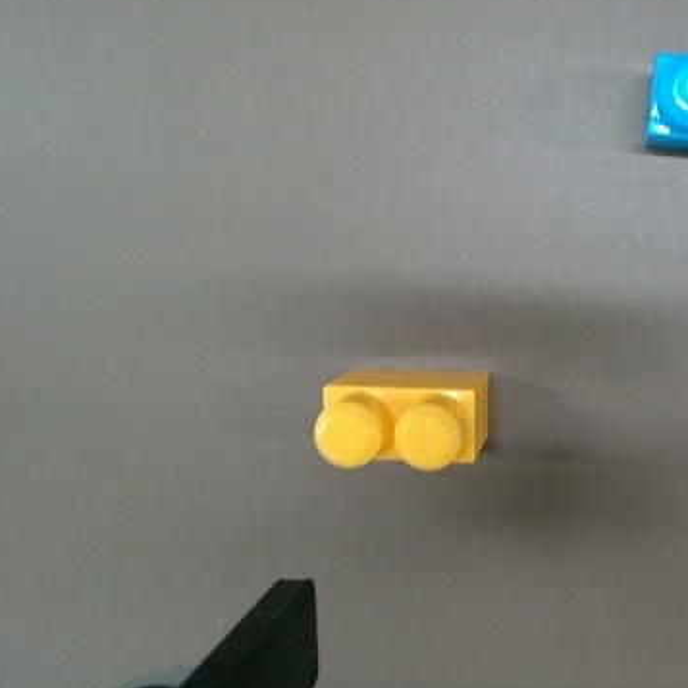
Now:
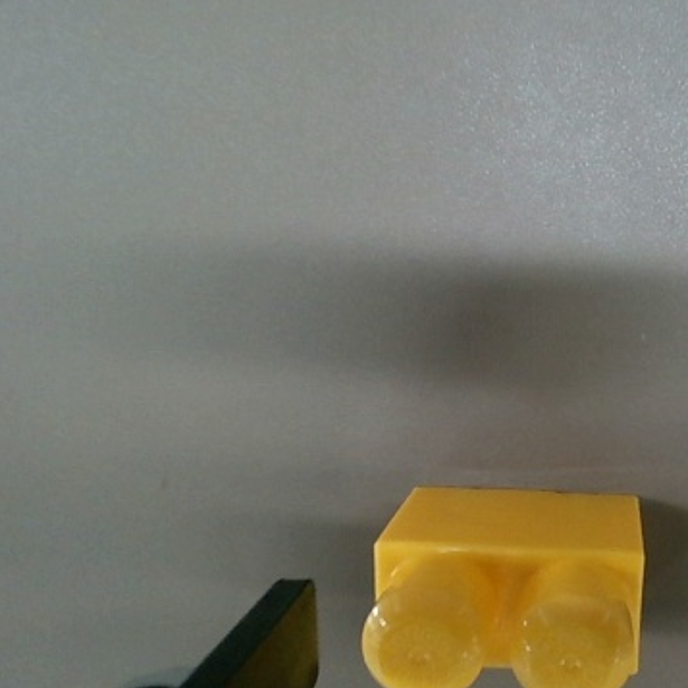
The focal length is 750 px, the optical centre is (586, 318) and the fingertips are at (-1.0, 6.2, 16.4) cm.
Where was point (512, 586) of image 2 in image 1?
[403, 409]
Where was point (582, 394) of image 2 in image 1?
[452, 310]
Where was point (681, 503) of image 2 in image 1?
[515, 377]
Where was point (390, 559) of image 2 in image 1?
[332, 394]
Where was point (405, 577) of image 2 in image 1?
[341, 402]
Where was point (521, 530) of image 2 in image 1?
[411, 383]
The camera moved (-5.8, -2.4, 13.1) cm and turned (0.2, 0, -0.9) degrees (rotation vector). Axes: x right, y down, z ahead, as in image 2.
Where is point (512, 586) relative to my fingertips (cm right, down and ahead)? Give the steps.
In image 1: (403, 409)
Lens distortion: small
Corrected for the turn = (403, 409) rotated by (-0.2, 0, 0.9) degrees = (401, 409)
Disparity in y = 409 - 586 = -177 px
Pixels from centre = 409 - 318 = 91 px
Depth = (focal length * move down - pixels from centre * move ahead) / disparity = (750 * (-2.4) - 91 * 13.1) / (-177) = (-1800 - 1192.1) / (-177) = -2992.1 / (-177) = 16.9 cm
Right of the camera = (x - centre x) * depth / focal length = (512 - 586) * 16.9 / 750 = -1.7 cm
Down from the camera = (y - centre y) * depth / focal length = (586 - 318) * 16.9 / 750 = 6.0 cm
Offset = (right, down, depth) - fingertips = (-1.7, 6.0, 16.9) - (-1.0, 6.2, 16.4) = (-0.7, -0.2, 0.5) cm
Is that point where the fingertips would close? yes
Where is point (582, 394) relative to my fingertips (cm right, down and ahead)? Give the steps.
In image 1: (452, 310)
Lens distortion: small
Corrected for the turn = (452, 310) rotated by (-0.2, 0, 0.9) degrees = (452, 311)
Disparity in x = 452 - 582 = -130 px
Pixels from centre = 452 - 586 = -134 px
Depth = (focal length * move right - pixels from centre * move ahead) / disparity = (750 * (-5.8) - (-134) * 13.1) / (-130) = (-4350 - (-1755.4)) / (-130) = -2594.6 / (-130) = 20.0 cm
Right of the camera = (x - centre x) * depth / focal length = (582 - 586) * 20.0 / 750 = -0.1 cm
Down from the camera = (y - centre y) * depth / focal length = (394 - 318) * 20.0 / 750 = 2.0 cm
Offset = (right, down, depth) - fingertips = (-0.1, 2.0, 20.0) - (-1.0, 6.2, 16.4) = (0.9, -4.2, 3.6) cm
Is that point where the fingertips would close? no
